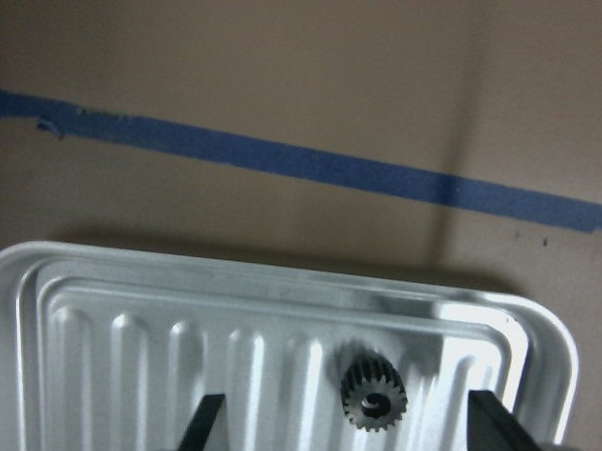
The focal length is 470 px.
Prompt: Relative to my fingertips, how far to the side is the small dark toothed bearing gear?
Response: Right by 0.009 m

